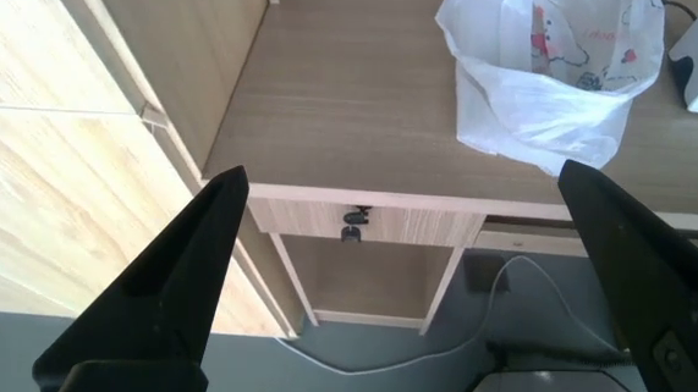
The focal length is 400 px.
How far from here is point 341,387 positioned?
937 mm

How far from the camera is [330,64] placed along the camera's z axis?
52.3 cm

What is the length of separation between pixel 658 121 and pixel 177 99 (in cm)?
51.9

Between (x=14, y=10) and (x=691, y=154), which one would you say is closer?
(x=14, y=10)

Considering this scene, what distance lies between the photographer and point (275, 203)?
0.48 m

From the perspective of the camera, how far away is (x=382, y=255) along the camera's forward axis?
3.250ft

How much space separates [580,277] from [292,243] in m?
0.81

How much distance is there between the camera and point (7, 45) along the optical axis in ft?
0.94

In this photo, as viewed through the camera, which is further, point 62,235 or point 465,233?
point 62,235

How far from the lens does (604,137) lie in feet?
1.20

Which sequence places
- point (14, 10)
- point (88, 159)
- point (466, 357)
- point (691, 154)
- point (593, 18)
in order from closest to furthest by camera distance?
1. point (14, 10)
2. point (88, 159)
3. point (691, 154)
4. point (593, 18)
5. point (466, 357)

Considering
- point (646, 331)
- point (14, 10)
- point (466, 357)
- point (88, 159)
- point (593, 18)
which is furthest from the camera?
point (466, 357)

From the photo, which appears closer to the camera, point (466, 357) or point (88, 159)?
point (88, 159)

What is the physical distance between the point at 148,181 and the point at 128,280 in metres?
0.37

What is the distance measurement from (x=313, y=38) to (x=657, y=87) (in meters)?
0.44

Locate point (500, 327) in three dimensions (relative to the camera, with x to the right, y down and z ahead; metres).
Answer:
(0.370, 0.325, 0.992)

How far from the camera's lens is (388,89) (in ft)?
1.62

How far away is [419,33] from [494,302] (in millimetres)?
737

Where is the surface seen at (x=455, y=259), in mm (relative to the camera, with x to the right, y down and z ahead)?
(156, 95, 602)

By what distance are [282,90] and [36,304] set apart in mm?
818

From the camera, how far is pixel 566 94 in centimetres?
35.2

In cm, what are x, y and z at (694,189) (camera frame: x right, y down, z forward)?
(35.3, -0.6, 40.6)

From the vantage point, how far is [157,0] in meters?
0.33
